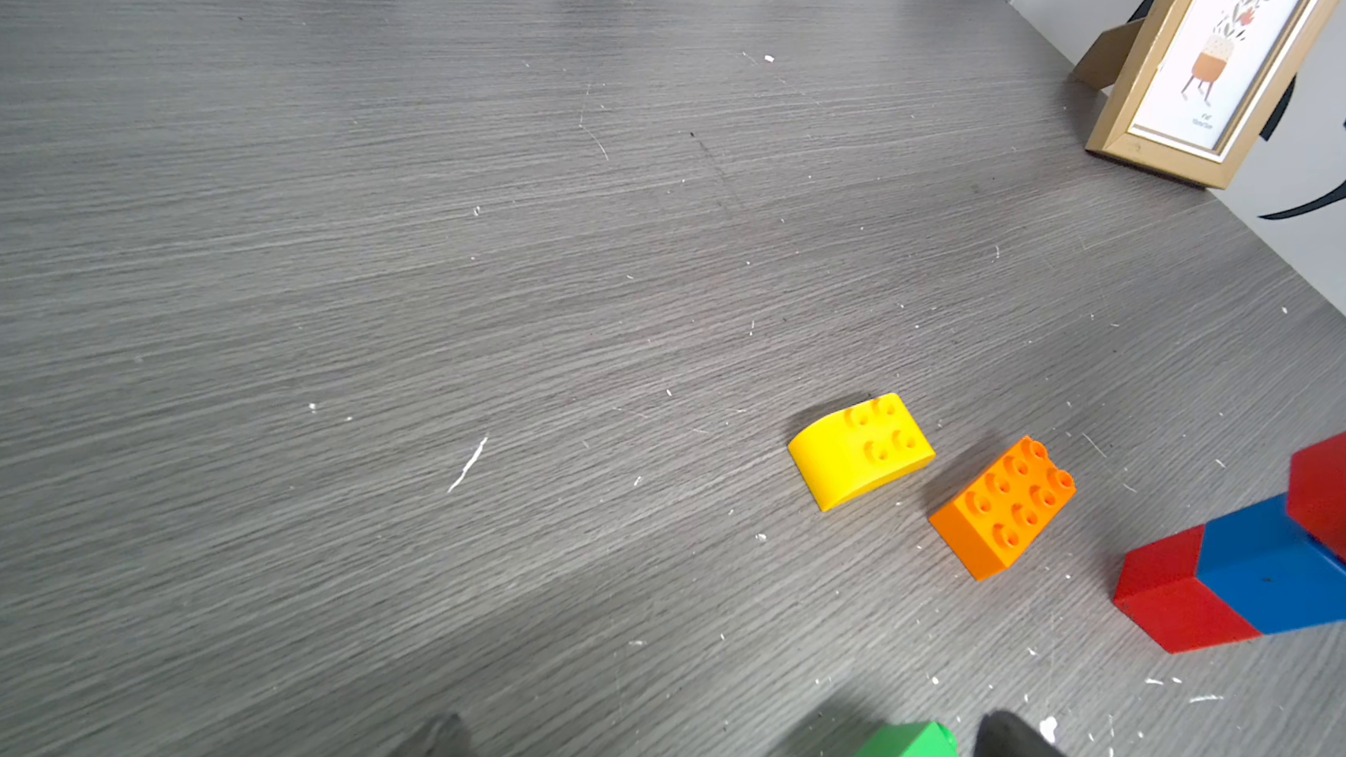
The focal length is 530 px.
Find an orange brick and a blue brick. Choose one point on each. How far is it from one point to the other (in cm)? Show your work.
Orange brick: at (991, 522), depth ≈ 21.9 cm
Blue brick: at (1265, 565), depth ≈ 19.4 cm
Offset across the image ≈ 8.8 cm
Depth offset = 21.9 - 19.4 = 2.5 cm
Straight-line distance = √(offset across the image² + depth offset²) = √(8.8² + 2.5²) = 9.1 cm
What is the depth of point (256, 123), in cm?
24.1
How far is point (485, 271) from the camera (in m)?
0.237
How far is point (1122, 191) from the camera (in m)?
0.459
